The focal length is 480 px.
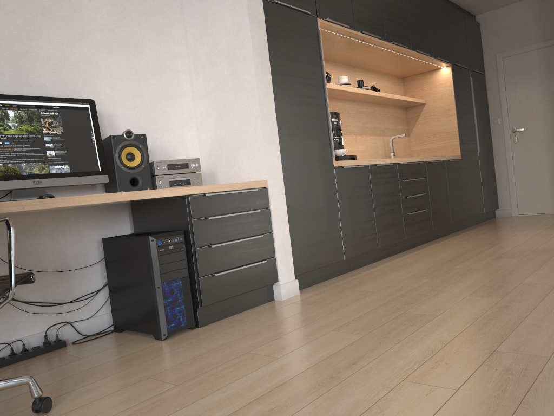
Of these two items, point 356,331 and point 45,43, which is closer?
point 356,331

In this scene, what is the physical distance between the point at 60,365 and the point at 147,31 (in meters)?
2.07

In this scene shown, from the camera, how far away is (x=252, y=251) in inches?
111

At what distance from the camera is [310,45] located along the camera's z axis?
3.41m

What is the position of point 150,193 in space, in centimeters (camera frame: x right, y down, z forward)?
(-61, -7, 232)

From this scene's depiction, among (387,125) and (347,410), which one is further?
(387,125)

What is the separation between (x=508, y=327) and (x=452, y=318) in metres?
0.26

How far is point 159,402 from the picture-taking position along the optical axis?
1.63 meters

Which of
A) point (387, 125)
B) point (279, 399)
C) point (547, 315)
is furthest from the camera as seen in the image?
point (387, 125)

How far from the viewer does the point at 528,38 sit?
6.02 meters

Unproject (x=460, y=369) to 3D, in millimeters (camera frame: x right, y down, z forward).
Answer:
(618, 543, 1620)

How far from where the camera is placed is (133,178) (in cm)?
265

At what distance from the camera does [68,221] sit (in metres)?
2.62

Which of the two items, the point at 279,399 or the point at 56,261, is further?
the point at 56,261

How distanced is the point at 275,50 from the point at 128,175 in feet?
4.12

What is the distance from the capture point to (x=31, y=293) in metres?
2.44

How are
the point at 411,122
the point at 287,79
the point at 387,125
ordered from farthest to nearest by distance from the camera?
the point at 411,122 > the point at 387,125 > the point at 287,79

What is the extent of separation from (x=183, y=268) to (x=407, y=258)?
7.10 ft

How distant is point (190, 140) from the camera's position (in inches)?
130

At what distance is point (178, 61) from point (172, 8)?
0.36 metres

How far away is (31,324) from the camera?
2433 mm

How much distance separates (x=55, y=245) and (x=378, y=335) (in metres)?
1.72

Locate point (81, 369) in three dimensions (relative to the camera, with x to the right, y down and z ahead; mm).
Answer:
(-850, 702, 2086)
